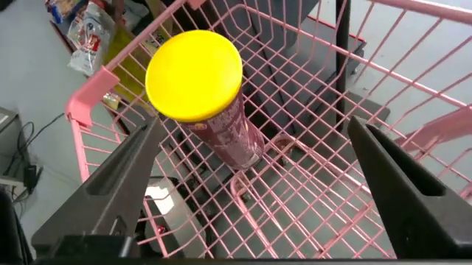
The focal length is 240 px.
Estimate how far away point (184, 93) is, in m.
0.16
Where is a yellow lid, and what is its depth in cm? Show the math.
Pixel: (194, 73)
Edge pixels: (159, 111), (229, 41)
Apparent span = √((229 - 159)² + (111 - 41)²) = 99 px
Actual span ≈ 6.9 cm
Depth = focal length × actual span / apparent span = 240 × 6.9 / 99 = 16.7 cm
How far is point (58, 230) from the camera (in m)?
0.07
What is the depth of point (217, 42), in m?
0.17
